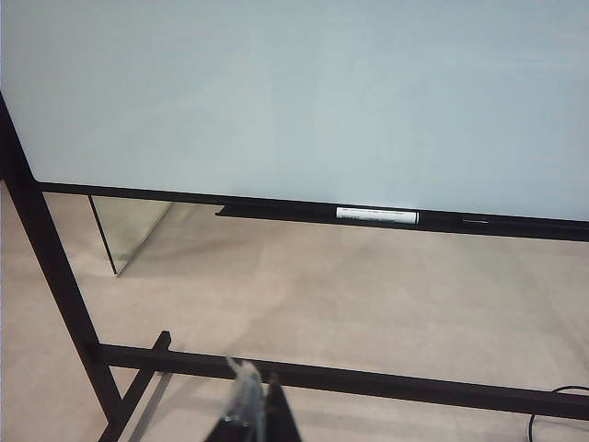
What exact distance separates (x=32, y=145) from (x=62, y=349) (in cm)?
88.6

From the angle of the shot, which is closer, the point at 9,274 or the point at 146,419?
the point at 146,419

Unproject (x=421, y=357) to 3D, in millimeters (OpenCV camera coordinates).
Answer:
(342, 388, 1198)

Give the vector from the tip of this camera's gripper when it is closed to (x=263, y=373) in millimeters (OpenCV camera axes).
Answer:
(-61, 238, 670)

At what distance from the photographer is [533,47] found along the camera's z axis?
43.6cm

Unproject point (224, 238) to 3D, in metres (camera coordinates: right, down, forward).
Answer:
(-0.328, 0.071, 1.746)

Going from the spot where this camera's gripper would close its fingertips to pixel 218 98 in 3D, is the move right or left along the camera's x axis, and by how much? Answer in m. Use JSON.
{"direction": "left", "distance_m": 0.095}

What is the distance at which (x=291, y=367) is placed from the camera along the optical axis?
0.77 metres

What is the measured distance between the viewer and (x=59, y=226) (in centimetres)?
186.7

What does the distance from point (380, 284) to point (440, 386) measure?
739 millimetres

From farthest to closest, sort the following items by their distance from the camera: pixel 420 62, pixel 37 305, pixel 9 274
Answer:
pixel 9 274 > pixel 37 305 > pixel 420 62

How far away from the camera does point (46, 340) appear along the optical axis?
129.3 cm

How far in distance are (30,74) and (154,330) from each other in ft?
3.11

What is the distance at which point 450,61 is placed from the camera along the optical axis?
0.46 meters

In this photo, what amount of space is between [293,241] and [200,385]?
2.353ft

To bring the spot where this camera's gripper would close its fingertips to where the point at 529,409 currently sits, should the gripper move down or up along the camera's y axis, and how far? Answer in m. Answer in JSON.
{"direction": "down", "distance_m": 0.282}

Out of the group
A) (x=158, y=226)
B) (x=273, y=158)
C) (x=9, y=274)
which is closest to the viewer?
(x=273, y=158)

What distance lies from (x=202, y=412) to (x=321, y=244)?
2.639ft

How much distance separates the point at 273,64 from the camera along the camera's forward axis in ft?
1.61

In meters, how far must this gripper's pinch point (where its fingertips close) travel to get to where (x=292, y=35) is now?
0.45

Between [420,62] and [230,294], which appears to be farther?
[230,294]

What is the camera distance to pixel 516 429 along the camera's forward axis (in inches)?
39.68

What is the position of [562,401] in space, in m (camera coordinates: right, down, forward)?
(0.435, 0.300, 0.698)

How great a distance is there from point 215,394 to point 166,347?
19.4 centimetres

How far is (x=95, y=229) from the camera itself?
1.83m

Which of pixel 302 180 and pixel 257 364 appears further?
pixel 257 364

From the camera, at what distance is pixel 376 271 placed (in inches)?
60.40
